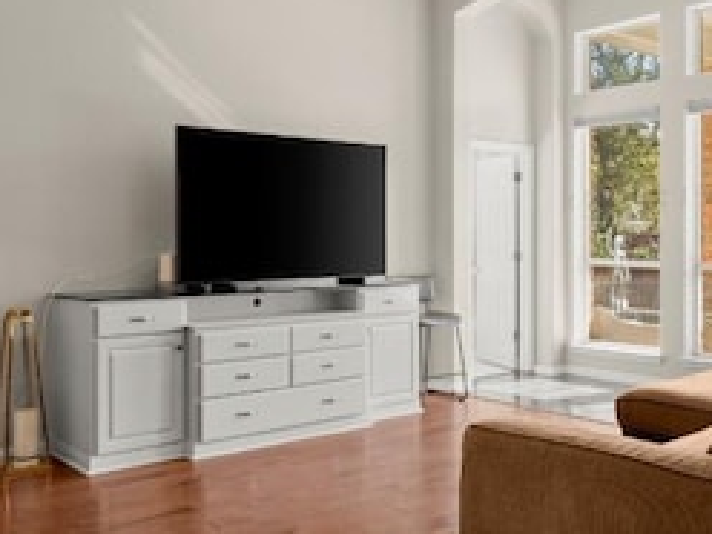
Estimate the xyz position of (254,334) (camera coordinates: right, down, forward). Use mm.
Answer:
(-561, 369, 4854)

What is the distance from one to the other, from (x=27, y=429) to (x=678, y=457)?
11.5ft

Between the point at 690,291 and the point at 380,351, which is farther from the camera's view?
the point at 690,291

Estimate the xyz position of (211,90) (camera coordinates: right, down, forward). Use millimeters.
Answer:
(-902, -1116, 5391)

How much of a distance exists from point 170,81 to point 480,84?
2.78 m

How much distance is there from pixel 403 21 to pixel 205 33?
5.55ft

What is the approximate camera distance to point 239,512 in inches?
149

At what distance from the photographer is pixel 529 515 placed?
2.20 meters

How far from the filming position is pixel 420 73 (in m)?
6.49

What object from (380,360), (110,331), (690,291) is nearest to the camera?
(110,331)

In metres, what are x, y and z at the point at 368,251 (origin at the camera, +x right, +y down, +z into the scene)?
(0.09, -0.11, 5.68)

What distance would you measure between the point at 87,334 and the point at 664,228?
14.6 ft

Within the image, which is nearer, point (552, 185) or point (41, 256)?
point (41, 256)

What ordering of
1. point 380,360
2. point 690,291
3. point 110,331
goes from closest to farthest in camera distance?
point 110,331 → point 380,360 → point 690,291

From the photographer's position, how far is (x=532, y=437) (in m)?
2.22

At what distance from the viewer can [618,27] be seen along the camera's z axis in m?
6.97

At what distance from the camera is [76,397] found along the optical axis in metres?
4.53

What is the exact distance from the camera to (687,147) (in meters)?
6.52

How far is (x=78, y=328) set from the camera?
4.52m

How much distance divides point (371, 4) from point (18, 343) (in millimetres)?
3348

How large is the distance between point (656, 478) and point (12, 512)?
9.56ft

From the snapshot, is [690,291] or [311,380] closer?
[311,380]

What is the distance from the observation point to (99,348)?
4.40 m
